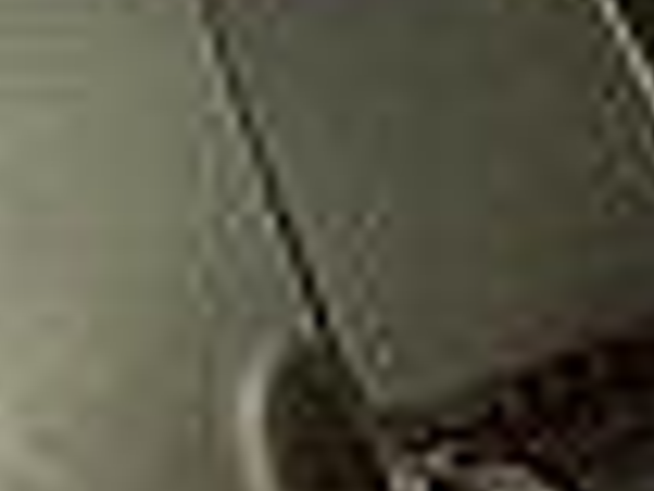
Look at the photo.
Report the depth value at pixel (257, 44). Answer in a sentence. In this image, the depth of pixel (257, 44) is roughly 18.5 inches.
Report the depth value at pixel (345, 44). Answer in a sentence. In this image, the depth of pixel (345, 44) is roughly 19.0 inches.
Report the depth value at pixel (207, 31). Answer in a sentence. In this image, the depth of pixel (207, 31) is roughly 16.6 inches.
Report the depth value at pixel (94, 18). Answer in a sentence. In this image, the depth of pixel (94, 18) is roughly 16.1 inches.
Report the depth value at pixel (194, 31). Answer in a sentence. In this image, the depth of pixel (194, 31) is roughly 16.5 inches.
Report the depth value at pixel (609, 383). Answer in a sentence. In this image, the depth of pixel (609, 383) is roughly 18.7 inches.
